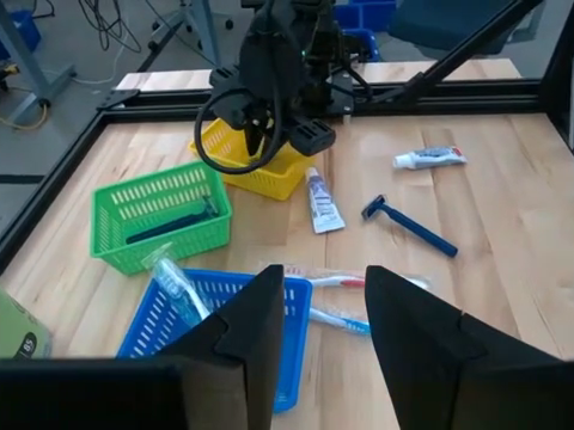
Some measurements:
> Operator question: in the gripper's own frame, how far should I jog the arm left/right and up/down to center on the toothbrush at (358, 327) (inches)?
right by 2.1 / down by 6.7
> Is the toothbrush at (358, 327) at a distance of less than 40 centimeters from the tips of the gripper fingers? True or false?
True.
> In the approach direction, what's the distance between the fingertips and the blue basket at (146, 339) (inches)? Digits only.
7.6
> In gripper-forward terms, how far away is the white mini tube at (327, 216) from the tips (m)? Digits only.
0.347
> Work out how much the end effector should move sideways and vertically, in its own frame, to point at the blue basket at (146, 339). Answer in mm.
left by 142 / down by 167
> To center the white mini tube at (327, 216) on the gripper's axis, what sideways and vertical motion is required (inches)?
right by 1.3 / down by 4.1
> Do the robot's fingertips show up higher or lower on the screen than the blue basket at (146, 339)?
Higher.
